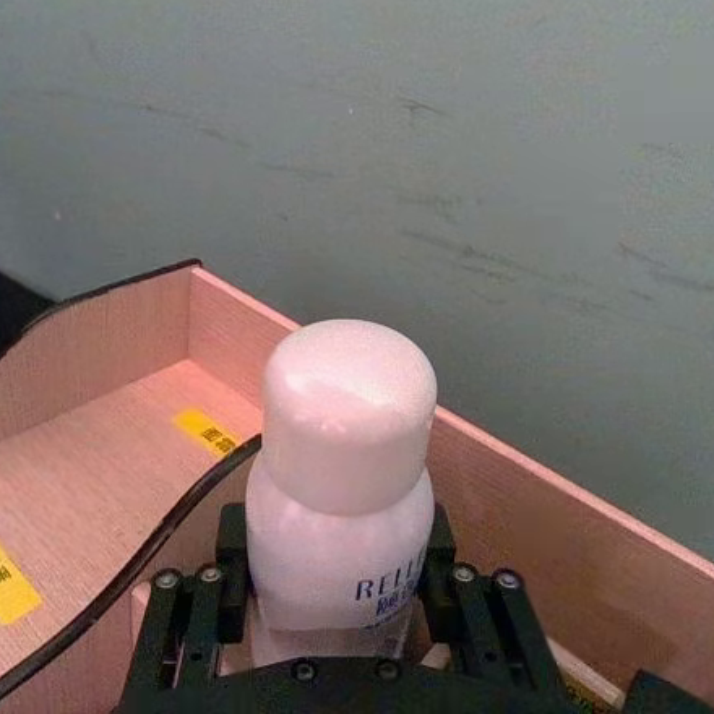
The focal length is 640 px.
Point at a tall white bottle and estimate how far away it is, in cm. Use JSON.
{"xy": [341, 490], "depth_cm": 12.1}
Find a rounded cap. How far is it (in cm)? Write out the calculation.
Pixel: (348, 385)
Edges: (344, 514), (352, 321)
Apparent span = sqrt((352 - 344)^2 + (514 - 321)^2) = 193 px
Actual span ≈ 3.8 cm
Distance = focal length * actual span / apparent span = 640 * 3.8 / 193 = 12.6 cm
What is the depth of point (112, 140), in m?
0.418
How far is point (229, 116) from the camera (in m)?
0.355
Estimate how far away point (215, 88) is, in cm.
35.3
